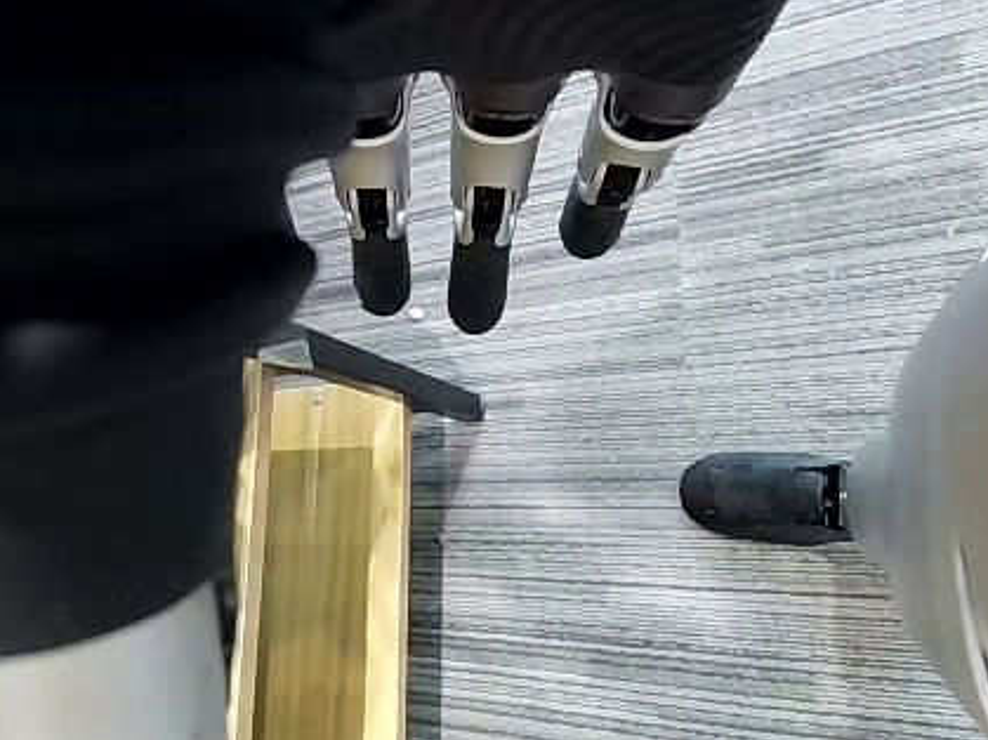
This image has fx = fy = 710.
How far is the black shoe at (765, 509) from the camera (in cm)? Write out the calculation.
Real size: about 6.2 cm
Edges: (765, 453), (765, 540)
Size in the image = 540 - 453 = 87 px
Distance from the camera = focal length * real size / size in the image = 710 * 6.2 / 87 = 50.6 cm
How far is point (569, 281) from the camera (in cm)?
63.6
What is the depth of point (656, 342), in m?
0.59
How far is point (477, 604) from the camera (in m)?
0.62
